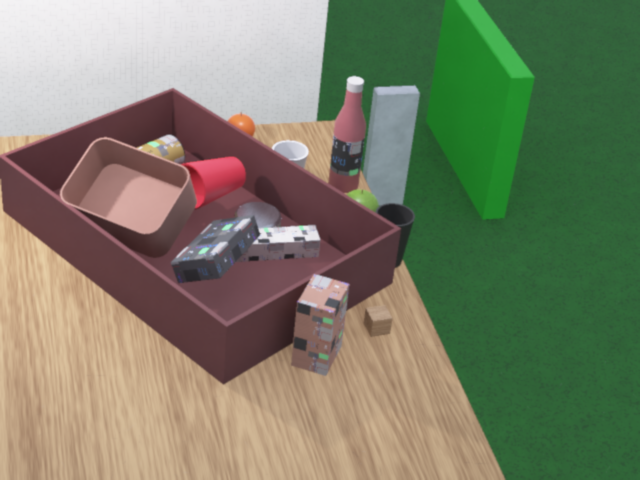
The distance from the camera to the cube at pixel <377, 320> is 2.0 metres.
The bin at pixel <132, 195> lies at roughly 2.2 metres from the camera.
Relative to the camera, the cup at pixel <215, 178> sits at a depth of 2.2 metres.
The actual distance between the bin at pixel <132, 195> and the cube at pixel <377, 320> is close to 0.5 metres.
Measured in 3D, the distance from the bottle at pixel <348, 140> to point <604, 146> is 2.3 metres.
